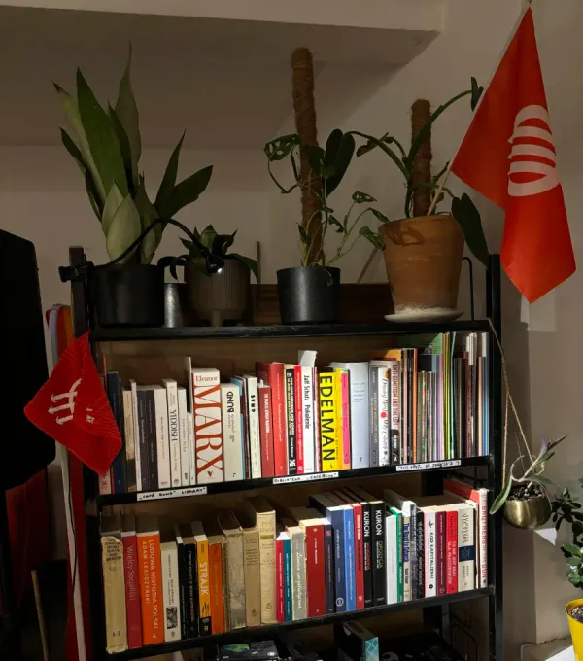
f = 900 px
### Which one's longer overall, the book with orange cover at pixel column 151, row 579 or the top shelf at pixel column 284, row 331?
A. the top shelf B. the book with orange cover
A.

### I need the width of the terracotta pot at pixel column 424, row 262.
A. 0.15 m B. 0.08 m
A.

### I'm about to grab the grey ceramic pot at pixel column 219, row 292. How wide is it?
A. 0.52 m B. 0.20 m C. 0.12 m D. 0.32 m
C.

